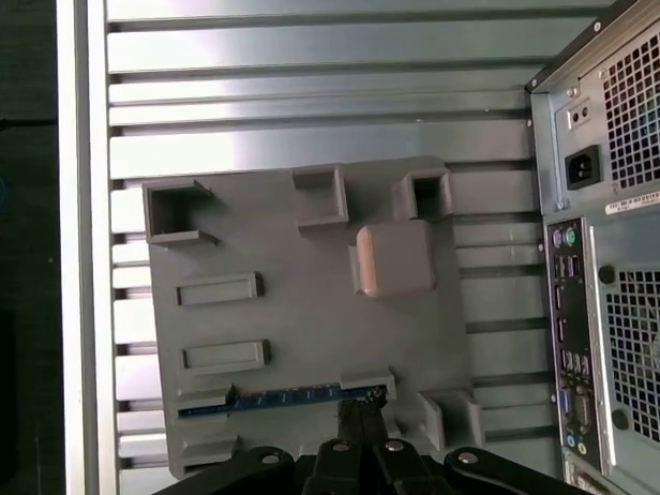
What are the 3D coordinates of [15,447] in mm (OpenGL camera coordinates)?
(-782, -497, -1046)

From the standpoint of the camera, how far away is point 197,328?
0.968 ft

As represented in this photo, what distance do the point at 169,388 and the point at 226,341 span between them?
51 mm

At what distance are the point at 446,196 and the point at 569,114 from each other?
111 mm

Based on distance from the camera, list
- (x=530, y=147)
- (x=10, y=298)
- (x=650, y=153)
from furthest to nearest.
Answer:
1. (x=10, y=298)
2. (x=530, y=147)
3. (x=650, y=153)

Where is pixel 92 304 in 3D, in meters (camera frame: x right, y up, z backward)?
(-0.171, -0.041, -0.304)

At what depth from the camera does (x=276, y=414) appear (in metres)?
0.293

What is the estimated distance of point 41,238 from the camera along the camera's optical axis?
1.076 m

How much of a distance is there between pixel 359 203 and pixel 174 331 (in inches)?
6.23

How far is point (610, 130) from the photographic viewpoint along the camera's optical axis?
0.821 ft

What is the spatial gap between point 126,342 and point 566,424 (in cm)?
31.1

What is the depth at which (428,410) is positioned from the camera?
0.277 m

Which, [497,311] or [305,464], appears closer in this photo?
[305,464]

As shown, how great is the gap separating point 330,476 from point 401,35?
31.6 cm

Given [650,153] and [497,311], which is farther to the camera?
[497,311]

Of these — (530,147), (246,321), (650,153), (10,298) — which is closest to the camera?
(650,153)

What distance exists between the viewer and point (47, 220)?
1.079 m

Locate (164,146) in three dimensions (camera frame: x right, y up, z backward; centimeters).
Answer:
(-12.1, 7.4, -31.0)

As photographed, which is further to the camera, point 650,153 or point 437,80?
point 437,80

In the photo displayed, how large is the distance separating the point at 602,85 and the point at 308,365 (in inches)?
10.21

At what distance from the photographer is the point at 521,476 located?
9.3 cm

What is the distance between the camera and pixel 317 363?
0.296 metres

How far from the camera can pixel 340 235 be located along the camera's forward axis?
0.992 ft
